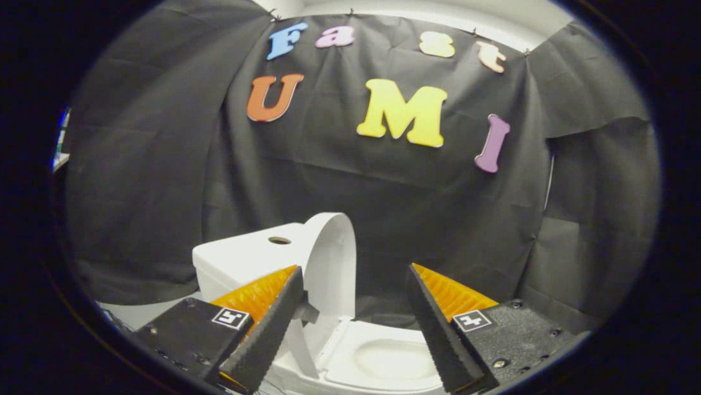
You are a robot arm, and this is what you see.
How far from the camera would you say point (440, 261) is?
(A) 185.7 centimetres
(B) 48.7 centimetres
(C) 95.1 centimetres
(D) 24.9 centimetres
C
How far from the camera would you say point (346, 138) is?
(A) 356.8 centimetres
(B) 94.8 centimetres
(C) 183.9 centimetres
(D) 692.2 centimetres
B
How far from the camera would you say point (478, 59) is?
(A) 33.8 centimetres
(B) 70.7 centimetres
B
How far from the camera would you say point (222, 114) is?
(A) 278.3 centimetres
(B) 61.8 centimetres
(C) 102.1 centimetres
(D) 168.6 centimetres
C
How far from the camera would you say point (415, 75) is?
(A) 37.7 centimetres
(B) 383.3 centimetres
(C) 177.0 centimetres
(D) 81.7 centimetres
D
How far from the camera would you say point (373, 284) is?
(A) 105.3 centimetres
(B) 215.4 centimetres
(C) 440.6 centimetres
A
